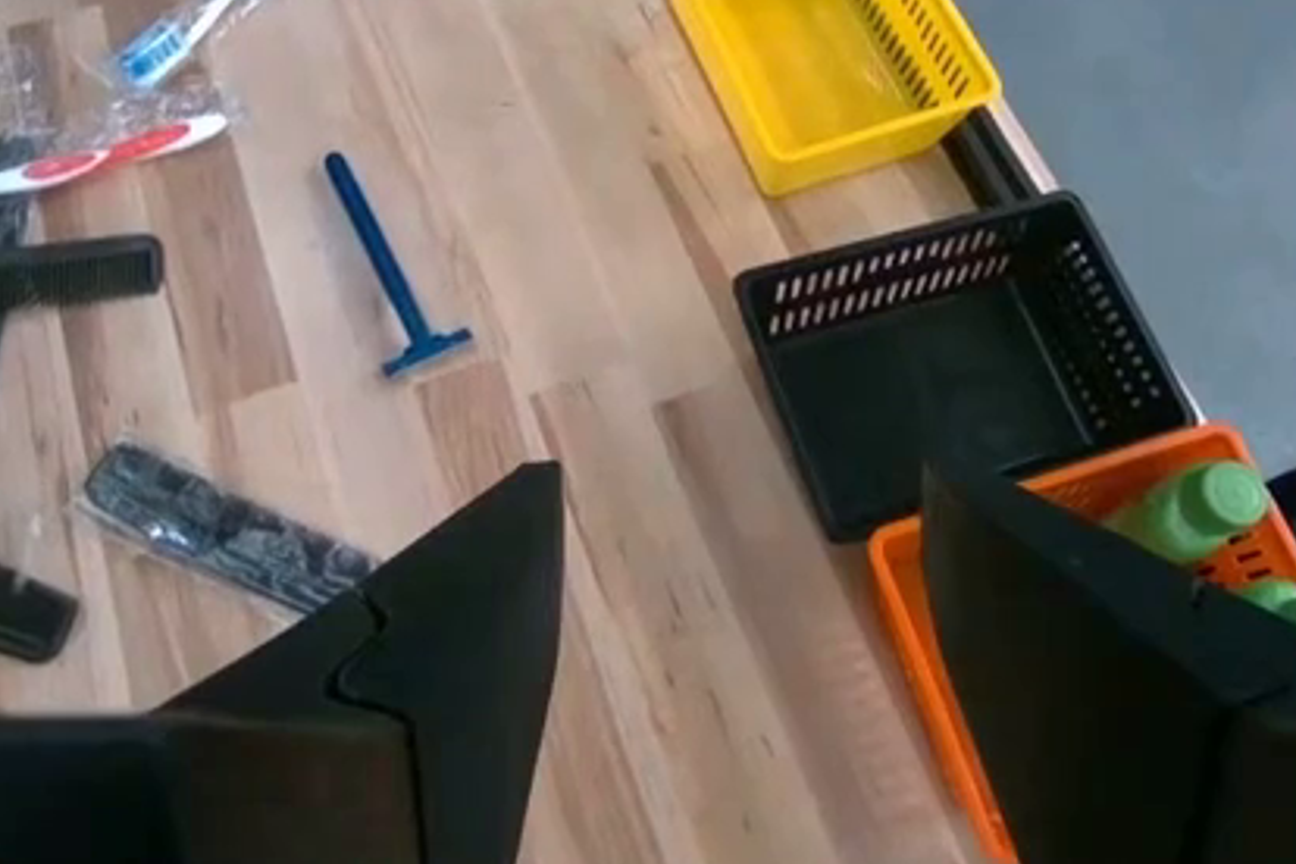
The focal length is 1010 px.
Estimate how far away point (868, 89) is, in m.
0.503
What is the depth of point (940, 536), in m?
0.098
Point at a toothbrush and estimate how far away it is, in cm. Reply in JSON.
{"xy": [164, 42], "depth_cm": 47.4}
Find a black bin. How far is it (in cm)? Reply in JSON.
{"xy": [950, 336], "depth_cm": 45.2}
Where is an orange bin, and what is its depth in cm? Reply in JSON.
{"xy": [1097, 486], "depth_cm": 37.9}
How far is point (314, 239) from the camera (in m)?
0.456
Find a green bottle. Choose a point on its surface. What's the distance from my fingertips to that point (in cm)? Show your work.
Where the fingertips would meet: at (757, 491), depth ≈ 10.9 cm
Green bottle: at (1209, 502), depth ≈ 32.6 cm
Ahead = object depth - fingertip depth = 32.6 - 10.9 = 21.7 cm
Right of the fingertips ≈ 16.8 cm
Down from the fingertips ≈ 4.1 cm
Straight-line distance = √(ahead² + right² + down²) = √(21.7² + 16.8² + 4.1²) = 27.7 cm
